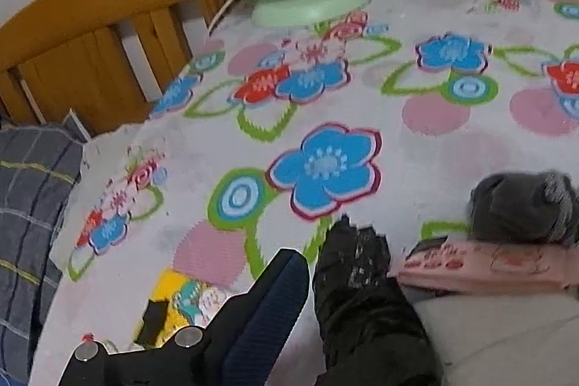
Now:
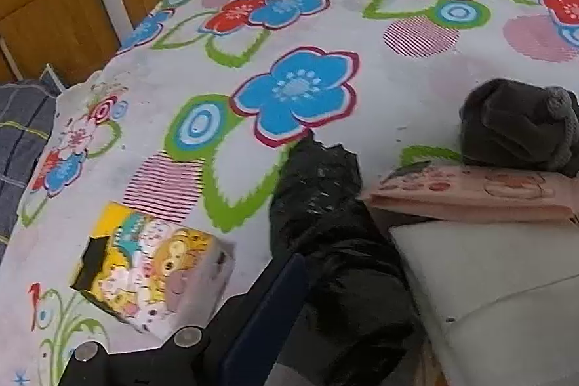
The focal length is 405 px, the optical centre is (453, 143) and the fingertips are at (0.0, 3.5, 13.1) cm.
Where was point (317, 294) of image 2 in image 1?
[360, 351]
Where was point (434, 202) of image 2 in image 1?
[450, 278]
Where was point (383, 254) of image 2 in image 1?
[409, 319]
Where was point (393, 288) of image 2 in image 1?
[419, 346]
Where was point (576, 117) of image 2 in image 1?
[570, 199]
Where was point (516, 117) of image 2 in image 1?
[517, 203]
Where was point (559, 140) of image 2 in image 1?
[555, 219]
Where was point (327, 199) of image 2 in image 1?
[363, 275]
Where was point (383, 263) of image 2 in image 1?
[410, 327]
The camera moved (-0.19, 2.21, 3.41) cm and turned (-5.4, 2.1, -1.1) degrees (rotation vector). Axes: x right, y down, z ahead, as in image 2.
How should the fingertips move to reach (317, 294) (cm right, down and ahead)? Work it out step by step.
Match in image 1: (360, 351)
Lens distortion: large, but it mostly cancels out here
With the camera's turn undone = (360, 351) rotated by (5.4, -2.1, 1.1) degrees = (345, 305)
Disparity in x = 345 − 317 = 28 px
Pixels from centre = 345 − 453 = -108 px
Depth = (focal length × move right − pixels from centre × move ahead) ÷ disparity = (405 × (-0.19) − (-108) × 3.41) ÷ 28 = (-76.95 − (-368.28)) ÷ 28 = 291.33 ÷ 28 = 10.4 cm
Right of the camera ≈ -3.8 cm
Down from the camera ≈ 4.2 cm
Offset = (right, down, depth) − fingertips = (-3.8, 4.2, 10.4) − (0.0, 3.5, 13.1) = (-3.8, 0.7, -2.7) cm
Between the fingers? maybe
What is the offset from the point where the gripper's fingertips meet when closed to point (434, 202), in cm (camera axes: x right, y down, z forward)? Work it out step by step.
Match in image 1: (450, 278)
Lens distortion: too large to triangulate
Depth ≈ 14.5 cm
Right of the camera = (x − centre x) × depth ÷ focal length = (434 − 453) × 14.5 ÷ 405 = -0.7 cm
Down from the camera = (y − centre y) × depth ÷ focal length = (202 − 143) × 14.5 ÷ 405 = 2.1 cm
Offset = (right, down, depth) − fingertips = (-0.7, 2.1, 14.5) − (0.0, 3.5, 13.1) = (-0.7, -1.4, 1.4) cm
Between the fingers? no
